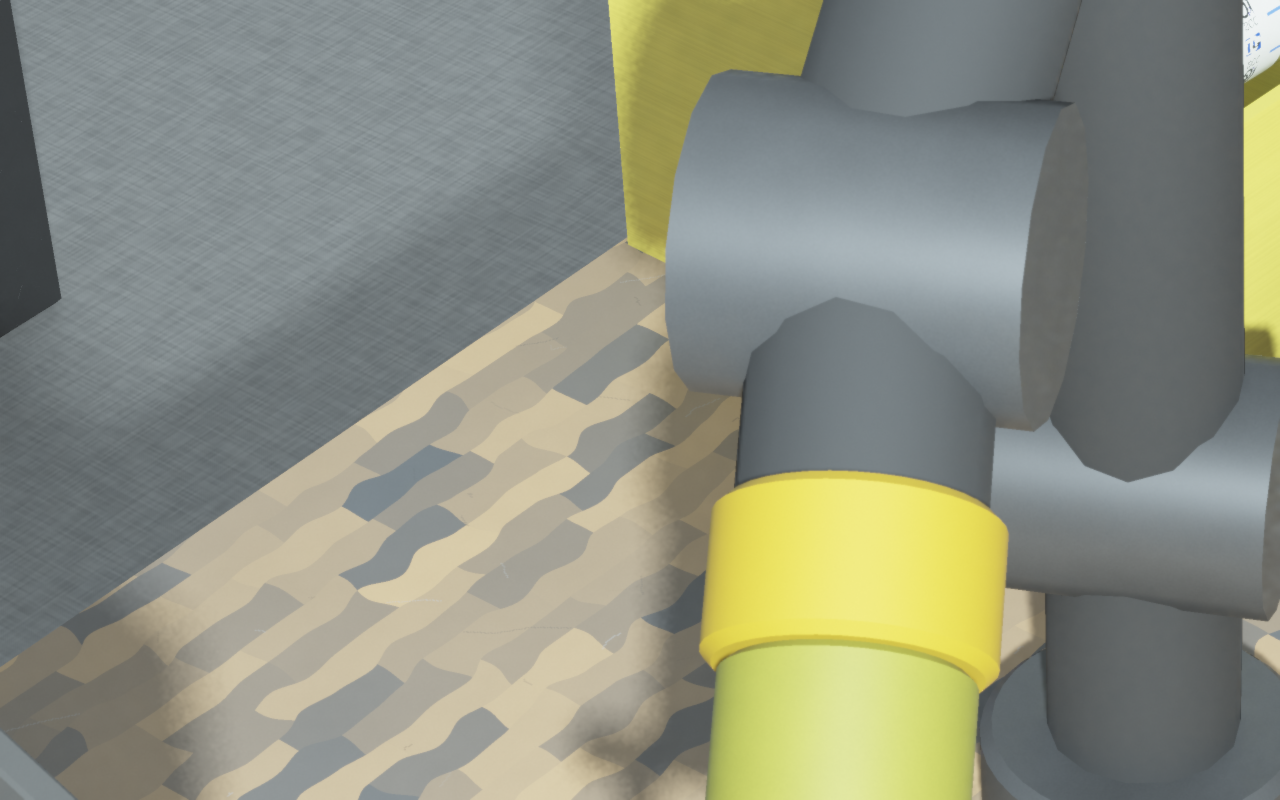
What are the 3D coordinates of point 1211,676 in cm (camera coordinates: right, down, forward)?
(18.3, 8.8, 139.8)

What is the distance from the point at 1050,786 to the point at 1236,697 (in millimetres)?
67

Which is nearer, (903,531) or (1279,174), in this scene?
(903,531)

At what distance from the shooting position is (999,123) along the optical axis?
106.7 cm

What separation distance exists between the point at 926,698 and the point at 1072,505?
323 millimetres

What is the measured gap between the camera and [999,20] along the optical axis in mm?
1080

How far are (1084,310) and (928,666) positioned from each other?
28.9cm

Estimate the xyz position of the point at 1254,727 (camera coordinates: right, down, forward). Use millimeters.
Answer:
(202, 107, 1435)

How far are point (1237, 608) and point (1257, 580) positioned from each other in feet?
0.06

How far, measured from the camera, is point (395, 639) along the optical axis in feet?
5.11

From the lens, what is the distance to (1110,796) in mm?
1412

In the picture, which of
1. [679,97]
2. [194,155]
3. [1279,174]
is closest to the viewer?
[1279,174]

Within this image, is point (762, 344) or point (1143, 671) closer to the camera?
point (762, 344)

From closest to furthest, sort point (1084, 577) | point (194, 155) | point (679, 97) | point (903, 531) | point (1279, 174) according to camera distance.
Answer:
point (903, 531) < point (1084, 577) < point (1279, 174) < point (679, 97) < point (194, 155)

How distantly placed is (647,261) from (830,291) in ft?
2.24

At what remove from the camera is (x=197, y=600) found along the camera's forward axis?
1584 millimetres

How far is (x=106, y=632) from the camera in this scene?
61.91 inches

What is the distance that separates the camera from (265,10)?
376.5cm

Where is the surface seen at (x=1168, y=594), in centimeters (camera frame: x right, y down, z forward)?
(16.4, 6.0, 135.9)

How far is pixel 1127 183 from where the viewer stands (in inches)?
49.82

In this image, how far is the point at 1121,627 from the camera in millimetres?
1380

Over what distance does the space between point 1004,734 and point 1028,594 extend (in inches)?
4.88
